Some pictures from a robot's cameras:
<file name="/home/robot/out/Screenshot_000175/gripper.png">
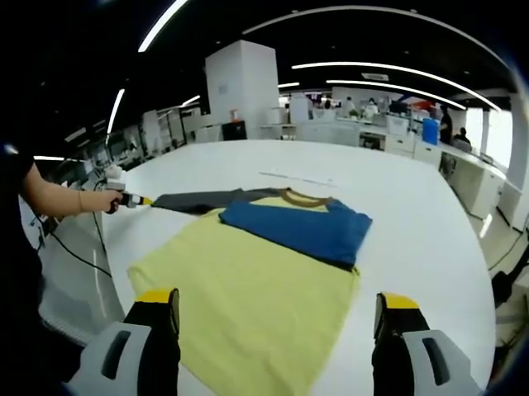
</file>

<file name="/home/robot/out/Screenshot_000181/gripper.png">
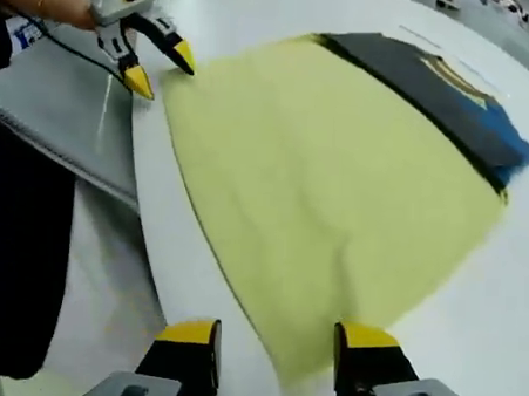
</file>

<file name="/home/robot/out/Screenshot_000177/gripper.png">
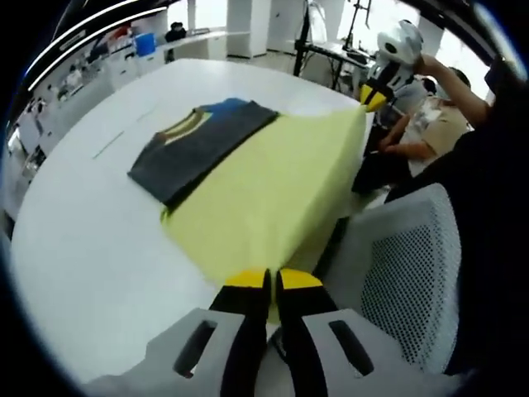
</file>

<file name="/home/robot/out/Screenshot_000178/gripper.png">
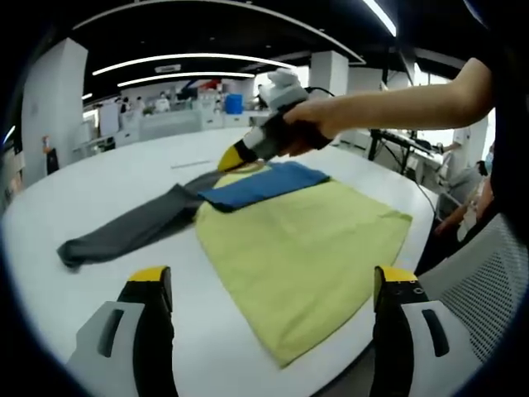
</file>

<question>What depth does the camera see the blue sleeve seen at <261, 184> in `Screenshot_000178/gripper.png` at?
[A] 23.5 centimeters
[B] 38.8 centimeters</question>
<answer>B</answer>
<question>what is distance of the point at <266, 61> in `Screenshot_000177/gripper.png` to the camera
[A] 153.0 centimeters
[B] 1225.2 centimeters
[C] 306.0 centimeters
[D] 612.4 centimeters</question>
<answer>C</answer>
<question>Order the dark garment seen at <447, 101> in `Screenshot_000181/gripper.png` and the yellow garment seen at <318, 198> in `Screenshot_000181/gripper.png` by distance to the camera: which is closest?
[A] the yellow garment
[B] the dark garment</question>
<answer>A</answer>
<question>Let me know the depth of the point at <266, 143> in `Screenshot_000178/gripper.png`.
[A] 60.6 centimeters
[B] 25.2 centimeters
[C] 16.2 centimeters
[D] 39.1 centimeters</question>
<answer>B</answer>
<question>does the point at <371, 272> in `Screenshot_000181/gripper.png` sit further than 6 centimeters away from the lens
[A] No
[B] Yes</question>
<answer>B</answer>
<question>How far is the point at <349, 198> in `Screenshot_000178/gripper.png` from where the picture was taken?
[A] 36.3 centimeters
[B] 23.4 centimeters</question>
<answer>A</answer>
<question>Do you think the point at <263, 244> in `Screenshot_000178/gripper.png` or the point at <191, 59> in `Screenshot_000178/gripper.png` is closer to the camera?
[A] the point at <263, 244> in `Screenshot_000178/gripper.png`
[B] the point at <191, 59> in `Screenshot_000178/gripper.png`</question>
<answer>A</answer>
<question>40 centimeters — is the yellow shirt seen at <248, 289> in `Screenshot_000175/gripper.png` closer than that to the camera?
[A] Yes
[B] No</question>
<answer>A</answer>
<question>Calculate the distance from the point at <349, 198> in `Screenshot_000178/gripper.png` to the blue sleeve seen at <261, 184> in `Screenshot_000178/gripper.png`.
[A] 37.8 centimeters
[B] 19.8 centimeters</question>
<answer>B</answer>
